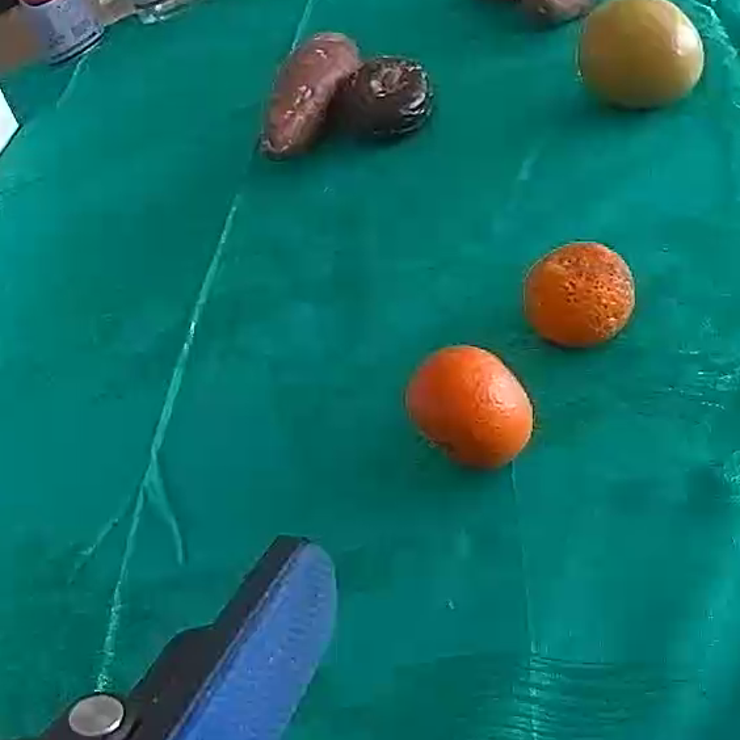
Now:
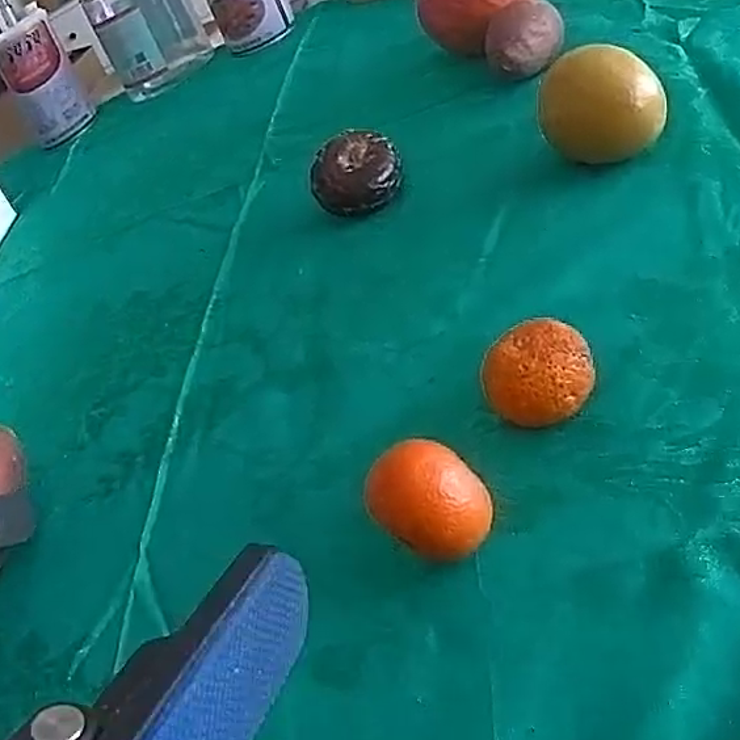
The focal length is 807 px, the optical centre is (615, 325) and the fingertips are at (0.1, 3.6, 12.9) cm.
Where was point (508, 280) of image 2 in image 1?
[543, 208]
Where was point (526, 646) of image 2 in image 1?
[563, 554]
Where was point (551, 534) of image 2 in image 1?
[589, 448]
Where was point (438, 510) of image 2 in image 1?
[483, 414]
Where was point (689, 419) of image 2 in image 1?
[724, 348]
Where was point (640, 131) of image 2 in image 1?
[679, 79]
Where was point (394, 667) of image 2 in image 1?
[424, 571]
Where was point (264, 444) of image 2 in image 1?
[290, 352]
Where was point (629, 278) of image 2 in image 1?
[664, 215]
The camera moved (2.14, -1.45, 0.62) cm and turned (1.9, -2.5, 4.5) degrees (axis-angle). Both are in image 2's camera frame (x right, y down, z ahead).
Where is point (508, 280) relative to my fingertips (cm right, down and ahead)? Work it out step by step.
In image 1: (543, 208)
Lens distortion: small
Corrected for the turn = (543, 208) rotated by (-1.9, 2.5, -4.5) degrees = (571, 240)
Shift in x = 571 - 508 = 63 px
Pixels from centre = 571 - 615 = -44 px
Depth = (focal length × move right - pixels from centre × move ahead) / shift = (807 × 2.14 - (-44) × 0.62) / 63 = (1726.98 - (-27.28)) / 63 = 1754.26 / 63 = 27.8 cm
Right of the camera = (x - centre x) × depth / focal length = (508 - 615) × 27.8 / 807 = -3.7 cm
Down from the camera = (y - centre y) × depth / focal length = (280 - 325) × 27.8 / 807 = -1.6 cm
Offset = (right, down, depth) - fingertips = (-3.7, -1.6, 27.8) - (0.1, 3.6, 12.9) = (-3.8, -5.2, 14.9) cm
Between the fingers? no
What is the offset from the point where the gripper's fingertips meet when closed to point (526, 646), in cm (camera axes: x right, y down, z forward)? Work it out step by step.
In image 1: (563, 554)
Lens distortion: noticeable, but triangulation still works here
Corrected for the turn = (563, 554) rotated by (-1.9, 2.5, -4.5) degrees = (617, 585)
Shift in x = 617 - 526 = 91 px
Pixels from centre = 617 - 615 = 2 px
Depth = (focal length × move right - pixels from centre × move ahead) / shift = (807 × 2.14 - 2 × 0.62) / 91 = (1726.98 - 1.24) / 91 = 1725.74 / 91 = 19.0 cm
Right of the camera ≈ -2.2 cm
Down from the camera ≈ 8.0 cm
Offset = (right, down, depth) - fingertips = (-2.2, 8.0, 19.0) - (0.1, 3.6, 12.9) = (-2.3, 4.4, 6.1) cm
Between the fingers? no
